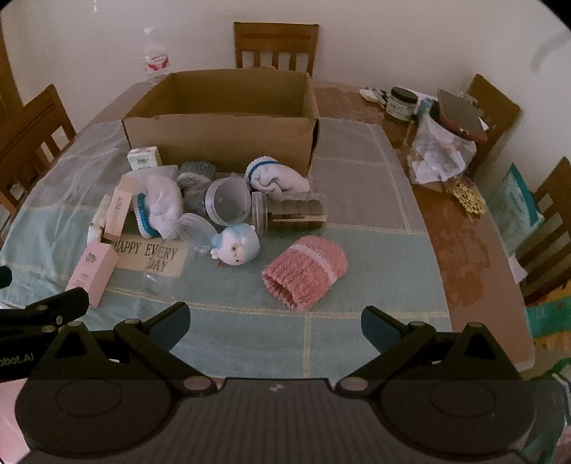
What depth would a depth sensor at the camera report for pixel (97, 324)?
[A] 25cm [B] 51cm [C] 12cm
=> [A]
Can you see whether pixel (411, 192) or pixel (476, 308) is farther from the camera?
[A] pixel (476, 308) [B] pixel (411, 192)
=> [B]
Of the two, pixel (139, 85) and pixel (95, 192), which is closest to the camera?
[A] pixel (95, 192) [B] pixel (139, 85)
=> [A]
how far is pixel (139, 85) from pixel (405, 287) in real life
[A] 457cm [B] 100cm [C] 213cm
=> [B]
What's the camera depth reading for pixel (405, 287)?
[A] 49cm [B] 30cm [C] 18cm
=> [B]
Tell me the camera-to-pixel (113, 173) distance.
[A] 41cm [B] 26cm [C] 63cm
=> [A]
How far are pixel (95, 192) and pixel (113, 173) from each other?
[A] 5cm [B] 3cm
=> [A]
